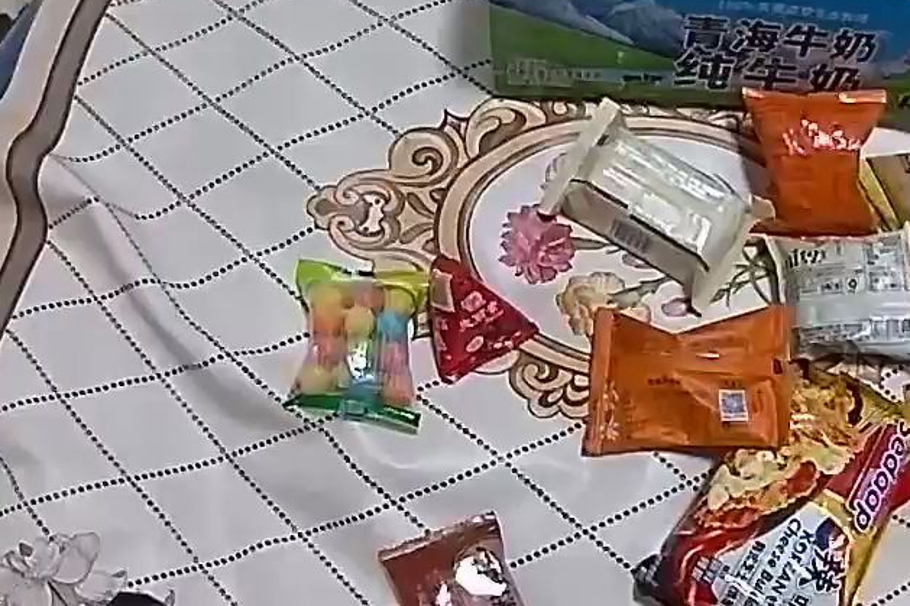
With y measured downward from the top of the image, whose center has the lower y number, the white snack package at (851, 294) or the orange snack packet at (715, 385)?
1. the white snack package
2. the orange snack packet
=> 1.
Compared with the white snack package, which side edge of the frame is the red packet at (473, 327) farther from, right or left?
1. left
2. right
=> 2.
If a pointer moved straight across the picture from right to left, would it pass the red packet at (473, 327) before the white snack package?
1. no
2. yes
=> 1.
